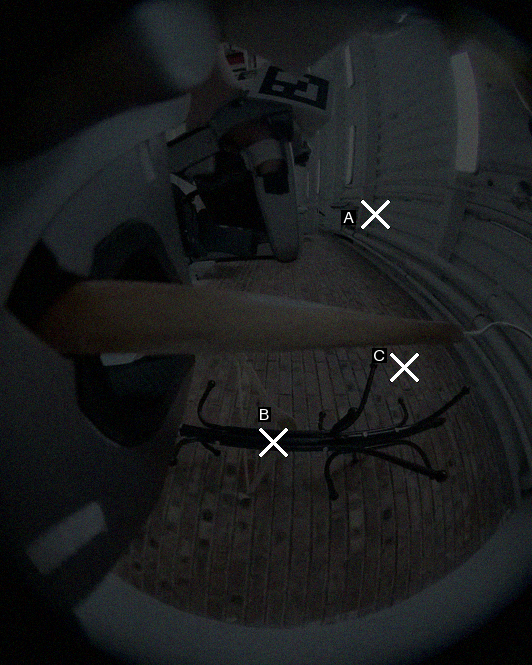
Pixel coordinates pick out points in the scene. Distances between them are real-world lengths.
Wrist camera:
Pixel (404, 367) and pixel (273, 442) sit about 0.77 meters from each other.
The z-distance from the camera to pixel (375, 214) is 1.96 meters.
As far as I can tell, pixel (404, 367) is 0.65 meters from the camera.
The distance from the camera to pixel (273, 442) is 0.30 meters.
